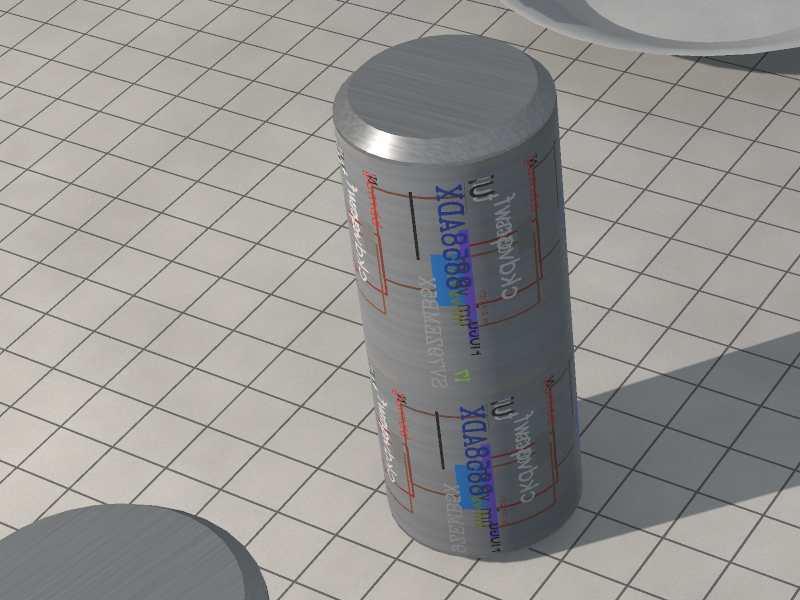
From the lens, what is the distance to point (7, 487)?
616 mm

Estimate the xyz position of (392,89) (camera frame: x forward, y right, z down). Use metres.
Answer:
(0.510, -0.002, -0.049)

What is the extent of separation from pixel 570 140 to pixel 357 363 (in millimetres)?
128

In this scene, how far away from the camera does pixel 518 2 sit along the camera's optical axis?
75.6 cm

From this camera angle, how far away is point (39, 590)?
16.07 inches

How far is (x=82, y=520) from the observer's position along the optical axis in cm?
42.2

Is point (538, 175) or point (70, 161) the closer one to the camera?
point (538, 175)

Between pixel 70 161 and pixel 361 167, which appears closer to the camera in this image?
pixel 361 167

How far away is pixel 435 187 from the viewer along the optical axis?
1.626 ft

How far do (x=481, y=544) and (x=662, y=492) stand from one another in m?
0.055

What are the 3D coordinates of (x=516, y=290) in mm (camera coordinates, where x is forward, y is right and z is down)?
(519, 28, -2)

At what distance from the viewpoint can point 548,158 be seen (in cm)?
50.8

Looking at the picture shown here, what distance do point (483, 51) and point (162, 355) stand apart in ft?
0.594

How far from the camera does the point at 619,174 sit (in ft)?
2.314

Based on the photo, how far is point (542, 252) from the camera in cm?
51.9

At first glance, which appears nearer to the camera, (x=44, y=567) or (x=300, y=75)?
(x=44, y=567)

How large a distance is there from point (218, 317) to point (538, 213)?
181 mm
